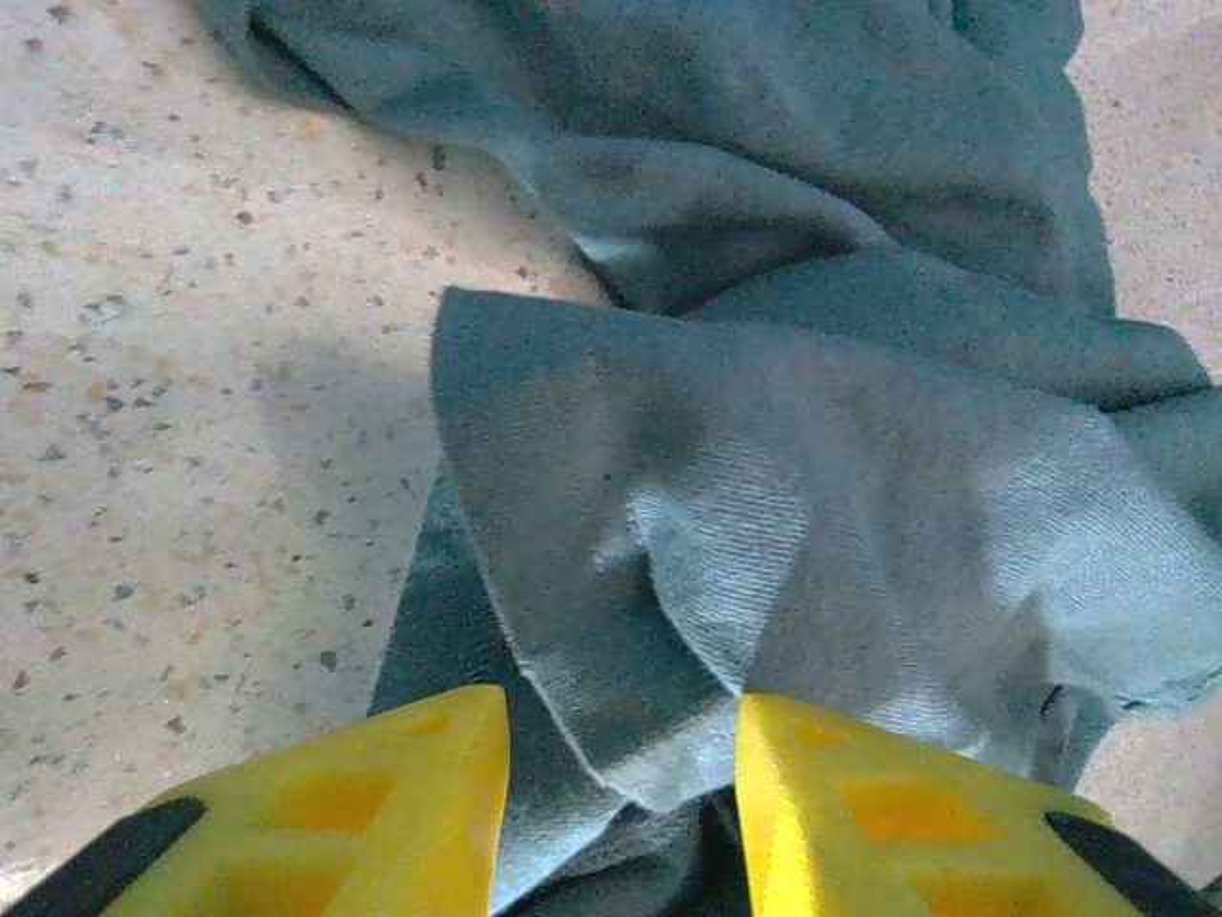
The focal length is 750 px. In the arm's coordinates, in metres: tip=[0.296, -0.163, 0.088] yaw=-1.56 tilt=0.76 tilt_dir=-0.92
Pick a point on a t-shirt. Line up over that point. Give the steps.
T-shirt: at (802, 478)
Where the gripper would land: (604, 721)
Error right in the image ≈ 0.020 m
Error up in the image ≈ 0.032 m
Image right, in the arm's axes = (cos(yaw), sin(yaw)) = (cos(-1.56), sin(-1.56)) = (0.011, -1.000)
Image up, in the arm's axes = (-sin(yaw), cos(yaw)) = (1.000, 0.011)
Move = error right × image right + error up × image up = 0.020 × (0.011, -1.000) + 0.032 × (1.000, 0.011) = (0.032, -0.020) m
Goal = tip + move = (0.296, -0.163) + (0.032, -0.020) = (0.328, -0.183) m
Distance to move = √(0.032² + (-0.020)²) = 0.038 m
Already lined up (within 0.02 m)? 0.038 ≥ 0.02, so no
